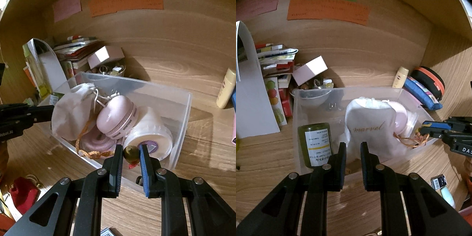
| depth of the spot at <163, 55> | 25.7 centimeters. |
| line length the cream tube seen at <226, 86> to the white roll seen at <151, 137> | 21.9 centimeters. |
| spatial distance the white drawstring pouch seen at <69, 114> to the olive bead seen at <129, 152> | 9.5 centimeters. |
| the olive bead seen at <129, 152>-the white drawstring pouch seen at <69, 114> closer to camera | The olive bead. |
